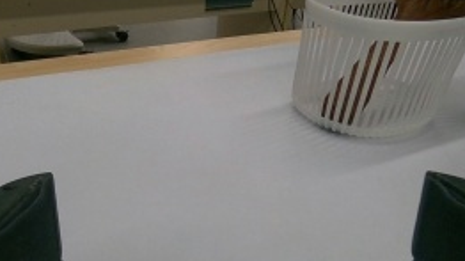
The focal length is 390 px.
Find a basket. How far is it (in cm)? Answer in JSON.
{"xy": [377, 63], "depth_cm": 26.5}
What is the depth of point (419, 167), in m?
0.278
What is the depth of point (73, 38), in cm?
186.2
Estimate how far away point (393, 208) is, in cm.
24.2
